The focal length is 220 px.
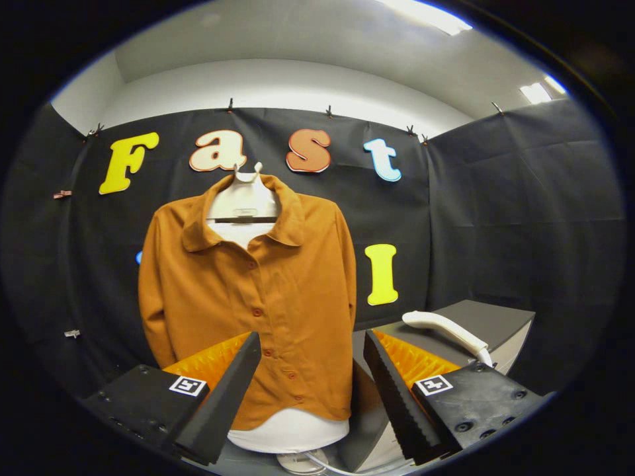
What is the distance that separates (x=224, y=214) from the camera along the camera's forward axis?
1.247 feet

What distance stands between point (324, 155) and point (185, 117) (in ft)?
2.30

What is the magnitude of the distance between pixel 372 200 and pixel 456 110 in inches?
81.90

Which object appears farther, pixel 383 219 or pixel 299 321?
pixel 383 219

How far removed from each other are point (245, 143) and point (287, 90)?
1.795ft

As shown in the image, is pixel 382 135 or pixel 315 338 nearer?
pixel 315 338

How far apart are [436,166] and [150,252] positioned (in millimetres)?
1492

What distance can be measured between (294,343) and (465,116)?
9.764 feet

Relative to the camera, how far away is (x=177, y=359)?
0.919ft

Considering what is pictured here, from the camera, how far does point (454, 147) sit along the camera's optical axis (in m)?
1.05

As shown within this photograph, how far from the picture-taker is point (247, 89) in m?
0.86

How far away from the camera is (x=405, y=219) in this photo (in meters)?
1.07

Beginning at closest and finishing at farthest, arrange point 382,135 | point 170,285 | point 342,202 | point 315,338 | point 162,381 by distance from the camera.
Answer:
point 162,381, point 170,285, point 315,338, point 342,202, point 382,135

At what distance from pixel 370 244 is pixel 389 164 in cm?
52.3

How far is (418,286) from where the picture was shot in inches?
42.04

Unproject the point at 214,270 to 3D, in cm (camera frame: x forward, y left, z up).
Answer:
(34.0, 17.7, -6.2)

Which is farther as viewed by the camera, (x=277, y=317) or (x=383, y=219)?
(x=383, y=219)

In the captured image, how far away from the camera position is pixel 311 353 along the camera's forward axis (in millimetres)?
355

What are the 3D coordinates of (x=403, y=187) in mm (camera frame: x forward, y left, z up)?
(1085, -468, 319)

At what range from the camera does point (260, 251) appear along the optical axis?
14.40 inches

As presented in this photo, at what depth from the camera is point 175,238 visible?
33.4 centimetres

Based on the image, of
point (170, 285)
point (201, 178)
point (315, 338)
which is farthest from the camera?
point (201, 178)

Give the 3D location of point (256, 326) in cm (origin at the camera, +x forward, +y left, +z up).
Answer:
(34.0, 10.7, -17.7)
